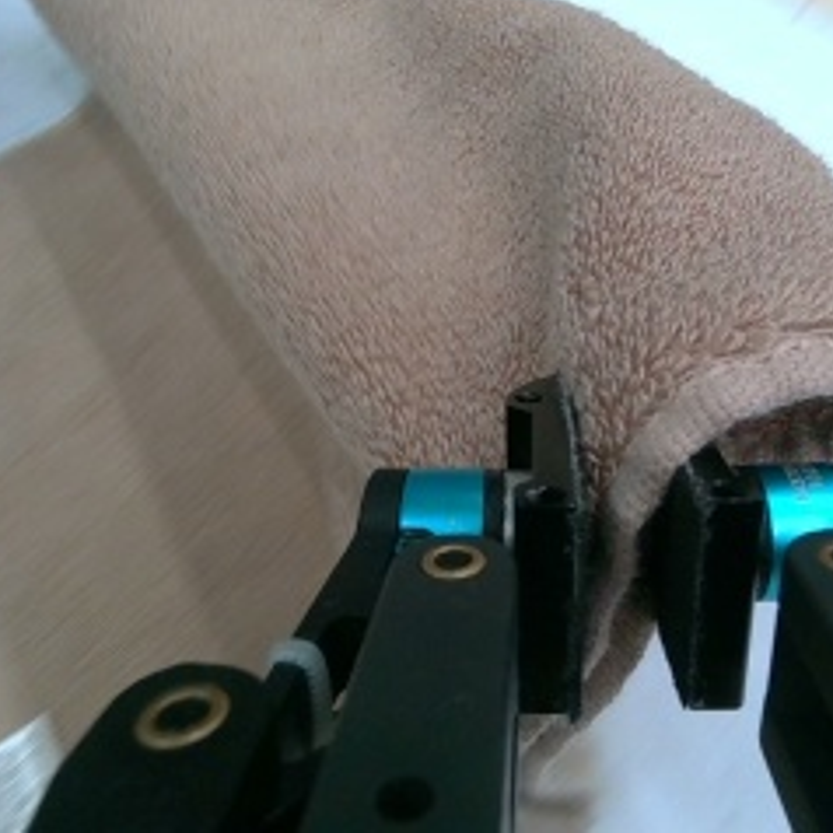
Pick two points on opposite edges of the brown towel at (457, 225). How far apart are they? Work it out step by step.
Actual size ≈ 10.0 cm
Edges: (295, 373), (649, 50)
Size in the image = √((649 - 295)² + (373 - 50)²) = 479 px
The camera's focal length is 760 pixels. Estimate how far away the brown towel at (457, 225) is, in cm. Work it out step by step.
Depth = focal length · actual size / size in the image = 760 · 10.0 / 479 = 15.9 cm
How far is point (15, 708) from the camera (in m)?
0.202
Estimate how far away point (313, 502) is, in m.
0.222
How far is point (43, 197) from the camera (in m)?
0.312
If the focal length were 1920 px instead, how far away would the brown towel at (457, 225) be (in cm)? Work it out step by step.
Depth = focal length · actual size / size in the image = 1920 · 10.0 / 479 = 40.1 cm
